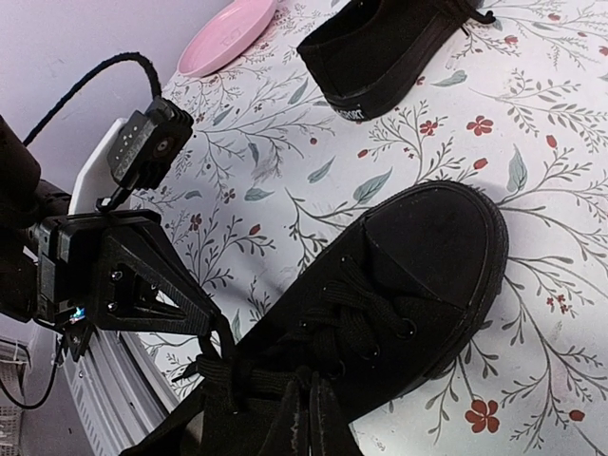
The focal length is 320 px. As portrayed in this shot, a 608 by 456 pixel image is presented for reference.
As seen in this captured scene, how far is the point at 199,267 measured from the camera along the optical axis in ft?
0.890

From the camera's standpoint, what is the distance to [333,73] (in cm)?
19.8

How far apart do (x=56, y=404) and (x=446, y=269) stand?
0.557m

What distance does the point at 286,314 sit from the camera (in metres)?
0.166

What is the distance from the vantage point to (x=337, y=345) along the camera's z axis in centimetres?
12.8

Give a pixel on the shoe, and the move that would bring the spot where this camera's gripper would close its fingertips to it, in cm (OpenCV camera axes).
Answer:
[418,275], offset (4.5, -3.2, 3.3)

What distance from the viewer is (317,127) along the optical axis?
25.8cm

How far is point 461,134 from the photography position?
186 millimetres

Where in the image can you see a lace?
(257, 380)

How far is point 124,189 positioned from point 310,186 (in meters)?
0.129

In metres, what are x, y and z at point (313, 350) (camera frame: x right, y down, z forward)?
(0.004, 0.052, 0.131)

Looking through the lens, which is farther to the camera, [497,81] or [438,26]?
[438,26]

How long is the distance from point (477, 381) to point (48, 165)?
706mm

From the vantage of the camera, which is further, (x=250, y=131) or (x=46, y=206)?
(x=250, y=131)

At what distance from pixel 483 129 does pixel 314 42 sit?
124 mm

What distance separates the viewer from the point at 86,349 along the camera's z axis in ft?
1.118

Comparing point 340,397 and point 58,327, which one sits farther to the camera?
point 58,327

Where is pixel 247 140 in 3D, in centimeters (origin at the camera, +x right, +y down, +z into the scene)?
(-5.7, -8.4, 30.5)

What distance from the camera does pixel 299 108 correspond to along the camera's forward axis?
282 millimetres
